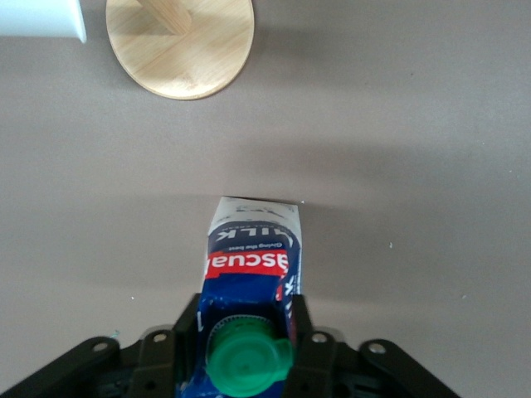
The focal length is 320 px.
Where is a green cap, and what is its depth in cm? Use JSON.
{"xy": [249, 365], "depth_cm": 12.7}
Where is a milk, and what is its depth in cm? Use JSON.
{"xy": [253, 253], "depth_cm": 15.6}
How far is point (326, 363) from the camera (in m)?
0.100
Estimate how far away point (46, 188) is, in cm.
31.6
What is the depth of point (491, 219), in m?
0.315
